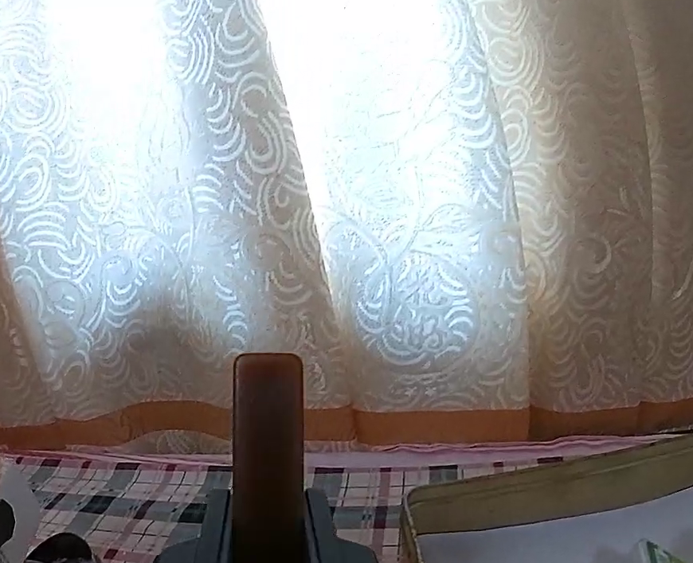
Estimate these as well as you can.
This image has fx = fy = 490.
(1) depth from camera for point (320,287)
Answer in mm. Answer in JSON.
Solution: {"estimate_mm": 353}
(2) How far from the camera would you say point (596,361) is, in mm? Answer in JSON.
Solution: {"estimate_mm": 353}
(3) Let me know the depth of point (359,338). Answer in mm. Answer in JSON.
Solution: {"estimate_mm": 367}
